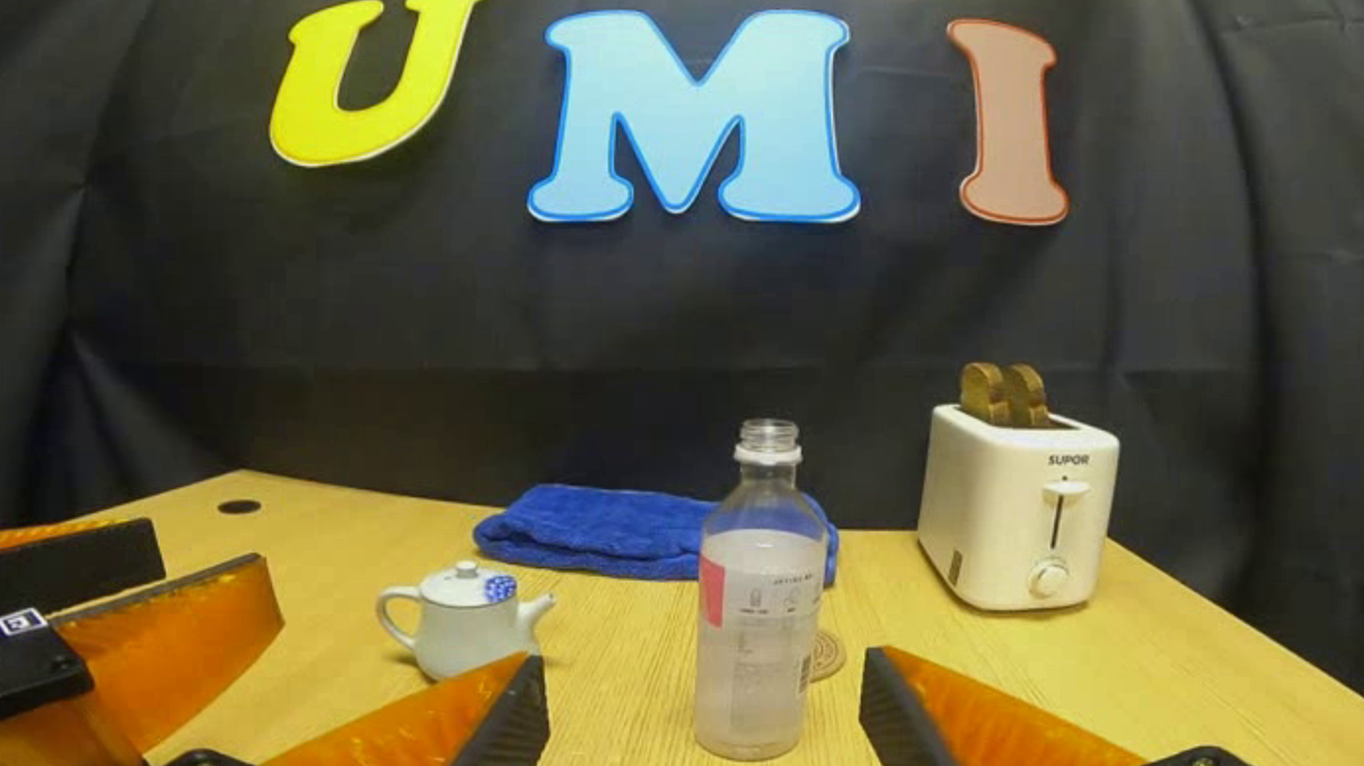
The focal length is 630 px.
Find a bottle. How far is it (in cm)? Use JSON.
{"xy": [762, 557], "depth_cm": 25.1}
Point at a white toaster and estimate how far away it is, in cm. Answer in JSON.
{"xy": [1017, 478], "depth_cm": 41.1}
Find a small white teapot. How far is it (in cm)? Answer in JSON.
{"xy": [472, 630], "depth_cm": 31.2}
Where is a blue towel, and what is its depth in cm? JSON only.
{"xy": [579, 528], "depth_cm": 54.5}
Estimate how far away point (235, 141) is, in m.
0.625
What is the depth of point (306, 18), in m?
0.606
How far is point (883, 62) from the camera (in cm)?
62.5
